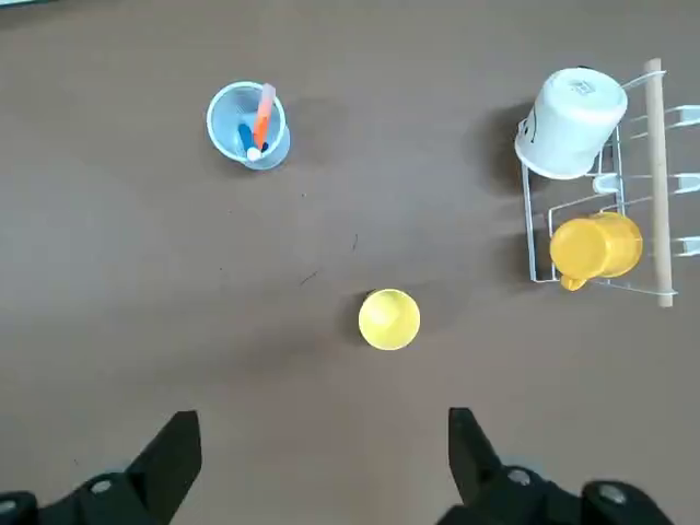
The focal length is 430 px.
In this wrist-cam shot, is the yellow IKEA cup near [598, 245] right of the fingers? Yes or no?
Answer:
Yes.
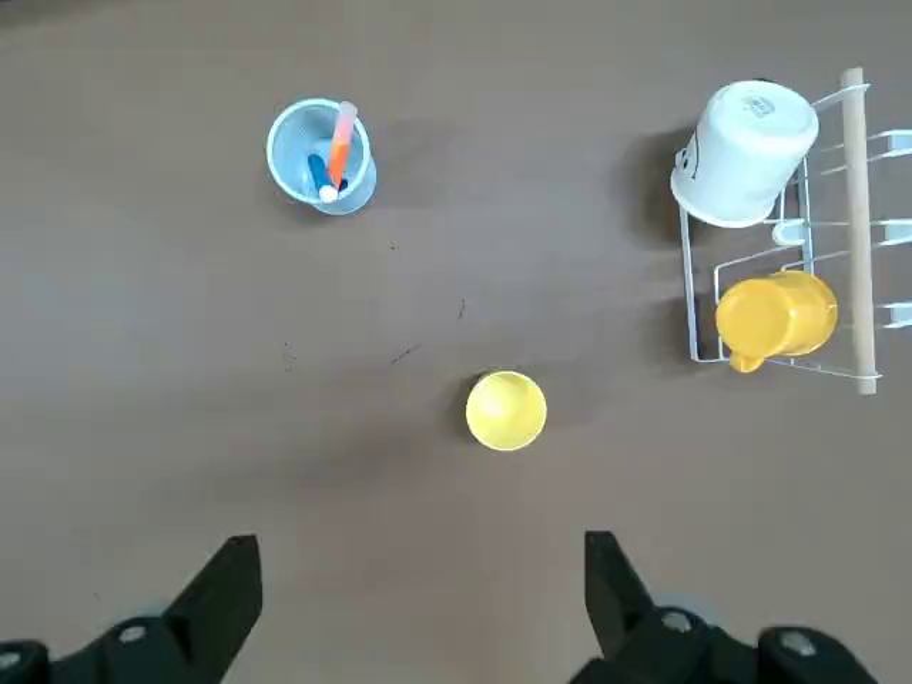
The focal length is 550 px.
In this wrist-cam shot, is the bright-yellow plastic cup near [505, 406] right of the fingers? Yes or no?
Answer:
Yes.
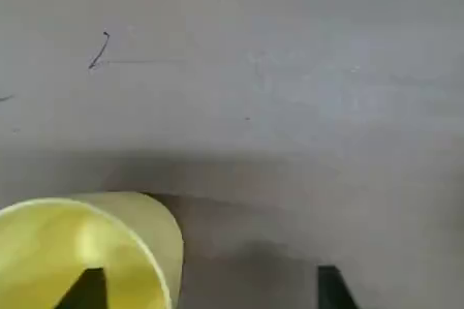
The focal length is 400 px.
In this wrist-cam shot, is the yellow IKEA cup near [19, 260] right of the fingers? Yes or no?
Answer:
No.
